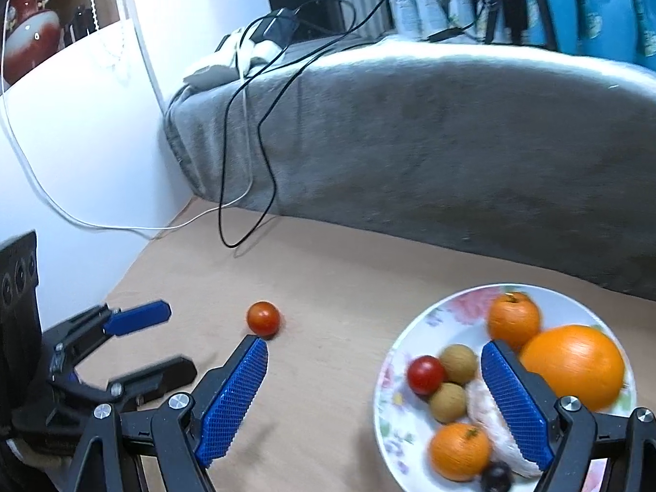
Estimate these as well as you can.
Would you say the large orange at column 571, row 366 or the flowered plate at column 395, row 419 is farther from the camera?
The flowered plate.
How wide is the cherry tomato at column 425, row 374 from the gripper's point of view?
2.6 centimetres.
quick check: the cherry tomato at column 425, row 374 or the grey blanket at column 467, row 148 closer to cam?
The cherry tomato.
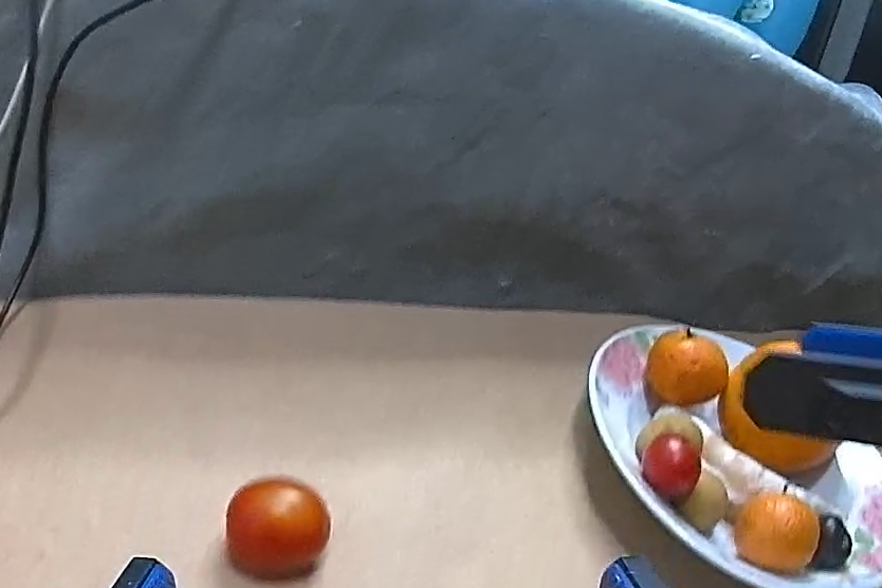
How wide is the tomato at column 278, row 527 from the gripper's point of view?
3.3 centimetres.
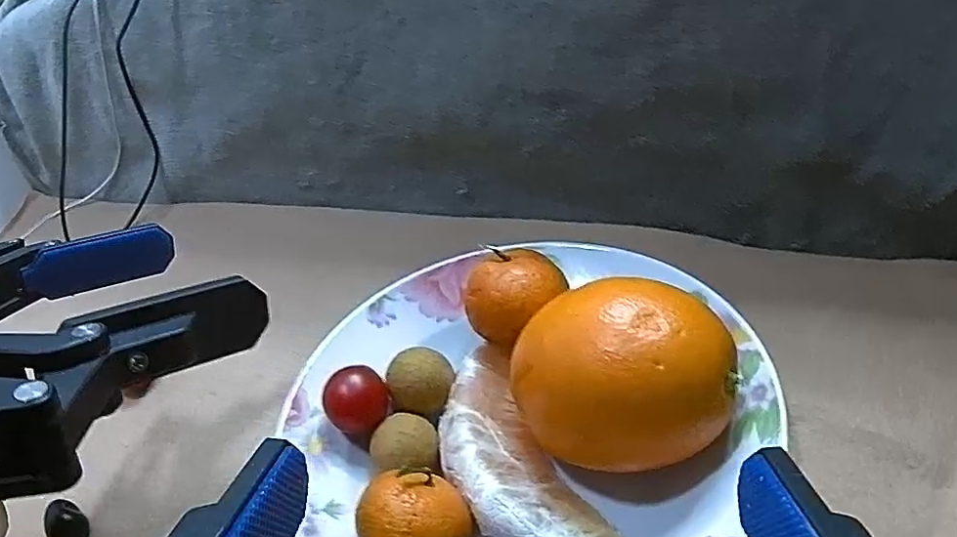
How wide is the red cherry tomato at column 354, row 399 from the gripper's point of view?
2.5 centimetres.
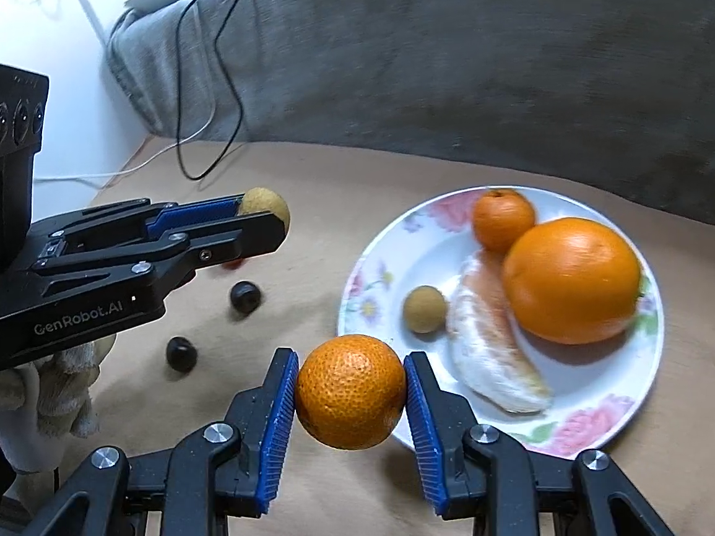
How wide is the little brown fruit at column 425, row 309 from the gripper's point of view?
2.5 centimetres.
